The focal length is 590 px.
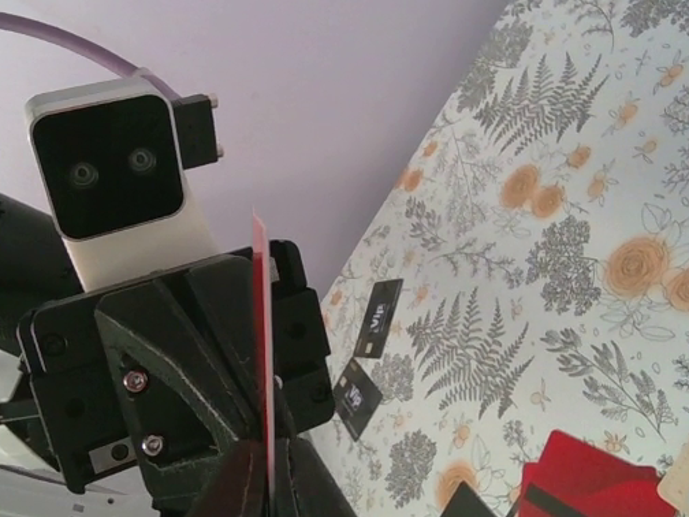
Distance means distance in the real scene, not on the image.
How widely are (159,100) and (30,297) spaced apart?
120 mm

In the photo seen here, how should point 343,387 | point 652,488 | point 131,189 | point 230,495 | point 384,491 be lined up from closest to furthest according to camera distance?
point 230,495 < point 131,189 < point 652,488 < point 384,491 < point 343,387

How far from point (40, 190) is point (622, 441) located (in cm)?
59.6

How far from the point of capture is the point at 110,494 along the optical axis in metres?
0.46

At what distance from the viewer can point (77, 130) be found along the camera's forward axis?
166mm

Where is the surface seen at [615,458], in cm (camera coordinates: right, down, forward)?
(15.0, 11.2, 34.9)

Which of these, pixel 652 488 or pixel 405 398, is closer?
pixel 652 488

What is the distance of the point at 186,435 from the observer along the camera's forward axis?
6.90 inches

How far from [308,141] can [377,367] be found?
0.919 feet

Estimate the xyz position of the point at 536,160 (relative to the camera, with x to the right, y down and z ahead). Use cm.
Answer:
(15.8, -8.2, 51.5)

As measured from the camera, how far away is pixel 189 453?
0.558 feet

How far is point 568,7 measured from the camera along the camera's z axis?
567mm

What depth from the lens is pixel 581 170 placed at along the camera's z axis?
466 mm

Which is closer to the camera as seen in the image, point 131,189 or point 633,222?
point 131,189

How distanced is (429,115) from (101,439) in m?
0.61

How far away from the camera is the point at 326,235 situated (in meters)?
0.75

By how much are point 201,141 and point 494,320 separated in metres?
0.34

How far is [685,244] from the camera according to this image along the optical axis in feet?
1.22

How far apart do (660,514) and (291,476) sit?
0.31 metres

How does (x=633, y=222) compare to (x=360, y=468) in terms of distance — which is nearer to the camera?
(x=633, y=222)

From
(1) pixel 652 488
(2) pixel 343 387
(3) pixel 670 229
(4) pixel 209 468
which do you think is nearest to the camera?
(4) pixel 209 468

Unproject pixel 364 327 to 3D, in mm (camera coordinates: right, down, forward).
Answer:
(19, 73, 635)

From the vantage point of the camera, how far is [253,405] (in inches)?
5.20
